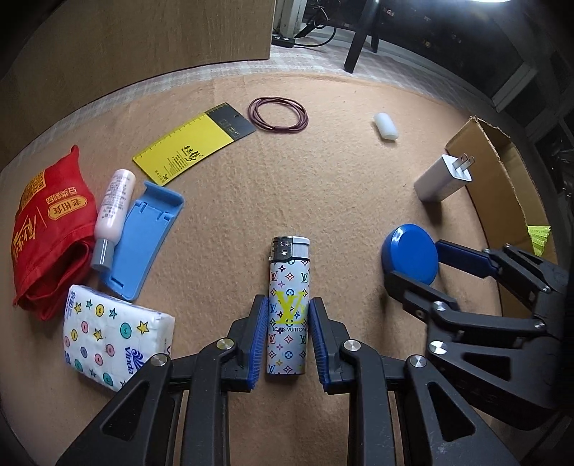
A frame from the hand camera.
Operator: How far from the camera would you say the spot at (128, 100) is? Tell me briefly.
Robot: Around 0.165 meters.
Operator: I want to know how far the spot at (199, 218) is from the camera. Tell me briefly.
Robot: Roughly 0.138 meters from the viewpoint.
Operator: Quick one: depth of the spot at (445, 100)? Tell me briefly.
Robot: Estimated at 0.289 meters.
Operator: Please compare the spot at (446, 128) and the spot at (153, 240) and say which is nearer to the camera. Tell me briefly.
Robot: The spot at (153, 240), I think.
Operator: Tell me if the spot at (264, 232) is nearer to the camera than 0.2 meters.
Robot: yes
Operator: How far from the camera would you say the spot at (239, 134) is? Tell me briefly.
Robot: I'd say 0.163 meters.
